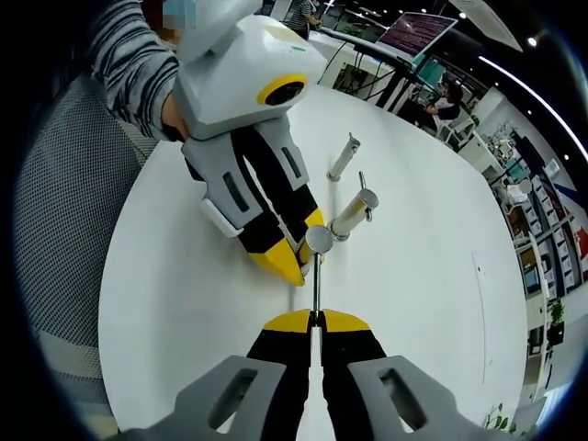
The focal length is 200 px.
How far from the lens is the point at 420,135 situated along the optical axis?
0.48 m

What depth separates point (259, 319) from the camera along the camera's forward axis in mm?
145

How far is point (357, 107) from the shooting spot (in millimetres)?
410

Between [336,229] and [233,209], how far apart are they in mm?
114

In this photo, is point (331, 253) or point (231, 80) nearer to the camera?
point (231, 80)

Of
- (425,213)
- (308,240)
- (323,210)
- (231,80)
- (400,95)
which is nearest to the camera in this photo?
(231,80)

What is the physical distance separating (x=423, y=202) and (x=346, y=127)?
0.653 feet

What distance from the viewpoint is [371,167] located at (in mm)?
291

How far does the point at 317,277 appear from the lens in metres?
0.12

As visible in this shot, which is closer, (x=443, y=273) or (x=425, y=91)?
(x=443, y=273)

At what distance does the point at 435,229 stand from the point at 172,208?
37.5cm

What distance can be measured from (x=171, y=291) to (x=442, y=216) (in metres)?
0.42

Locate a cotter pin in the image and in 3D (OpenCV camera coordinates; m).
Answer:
(314,275), at (0.006, 0.033, 0.124)

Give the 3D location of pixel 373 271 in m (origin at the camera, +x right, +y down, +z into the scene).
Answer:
(0.074, 0.052, 0.201)

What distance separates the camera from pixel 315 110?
33.3 centimetres

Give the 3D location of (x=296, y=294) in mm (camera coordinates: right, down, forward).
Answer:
(-9, 62, 165)

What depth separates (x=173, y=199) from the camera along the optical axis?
0.17m

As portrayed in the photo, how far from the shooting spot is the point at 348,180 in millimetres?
257
